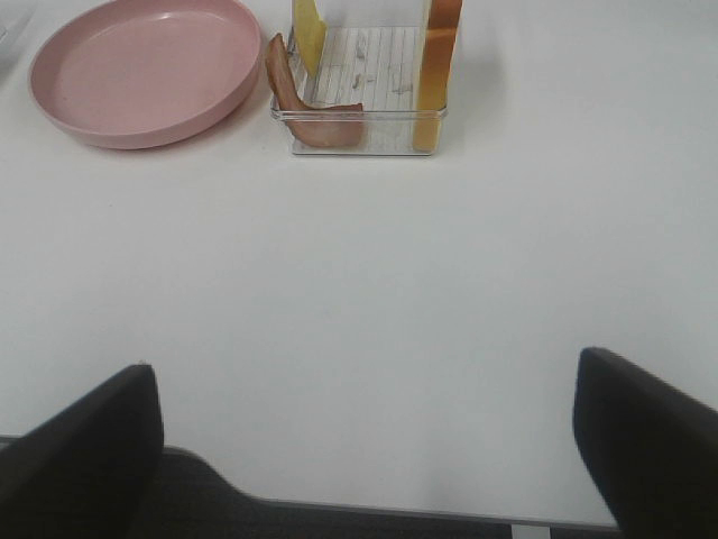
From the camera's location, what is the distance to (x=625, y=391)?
100 mm

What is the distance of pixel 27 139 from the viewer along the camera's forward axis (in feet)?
1.589

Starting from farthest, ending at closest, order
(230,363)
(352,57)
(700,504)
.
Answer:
(352,57), (230,363), (700,504)

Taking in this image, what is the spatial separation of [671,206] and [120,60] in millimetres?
482

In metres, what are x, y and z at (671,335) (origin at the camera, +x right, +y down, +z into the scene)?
(0.190, 0.052, 0.344)

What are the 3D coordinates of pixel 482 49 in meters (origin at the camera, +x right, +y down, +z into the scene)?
(0.112, -0.180, 0.510)

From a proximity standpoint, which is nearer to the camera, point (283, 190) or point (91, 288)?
point (91, 288)

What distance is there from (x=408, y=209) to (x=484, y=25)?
229mm

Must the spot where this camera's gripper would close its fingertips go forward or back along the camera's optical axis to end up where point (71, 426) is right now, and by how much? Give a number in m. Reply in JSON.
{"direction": "back", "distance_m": 0.030}

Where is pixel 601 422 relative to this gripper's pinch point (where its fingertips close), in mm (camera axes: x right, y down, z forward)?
(46, 2, -11)

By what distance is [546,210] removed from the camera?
0.404 meters

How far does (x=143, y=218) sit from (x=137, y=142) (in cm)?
6.5

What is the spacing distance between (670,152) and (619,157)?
0.123ft

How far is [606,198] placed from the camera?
406 mm

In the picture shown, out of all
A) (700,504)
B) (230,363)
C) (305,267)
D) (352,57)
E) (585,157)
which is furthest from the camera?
(352,57)

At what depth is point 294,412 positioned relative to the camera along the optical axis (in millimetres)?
334

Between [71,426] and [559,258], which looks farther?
[559,258]

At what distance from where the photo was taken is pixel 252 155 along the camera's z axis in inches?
17.96

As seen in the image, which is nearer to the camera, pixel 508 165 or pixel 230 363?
pixel 230 363

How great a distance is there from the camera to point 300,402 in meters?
0.337

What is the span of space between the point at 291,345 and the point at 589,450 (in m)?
0.261

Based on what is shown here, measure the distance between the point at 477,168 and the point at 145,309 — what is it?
10.28 inches

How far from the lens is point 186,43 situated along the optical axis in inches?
21.11

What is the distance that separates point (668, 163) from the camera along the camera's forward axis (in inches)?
16.53

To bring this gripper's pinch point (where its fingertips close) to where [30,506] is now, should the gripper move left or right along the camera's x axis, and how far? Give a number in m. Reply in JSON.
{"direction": "left", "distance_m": 0.044}

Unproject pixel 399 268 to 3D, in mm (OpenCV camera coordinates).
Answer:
(28, 14, 385)

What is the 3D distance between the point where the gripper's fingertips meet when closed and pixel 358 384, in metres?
0.226
